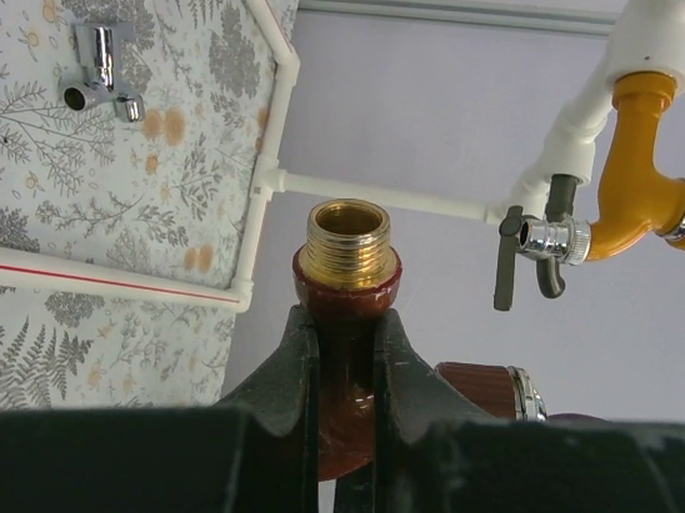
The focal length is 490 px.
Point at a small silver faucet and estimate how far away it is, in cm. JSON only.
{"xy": [98, 40], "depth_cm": 35.6}
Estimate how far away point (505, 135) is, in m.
0.80
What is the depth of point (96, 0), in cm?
37.4
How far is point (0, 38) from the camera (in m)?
0.30
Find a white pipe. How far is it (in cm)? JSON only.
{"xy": [290, 182], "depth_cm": 72.1}
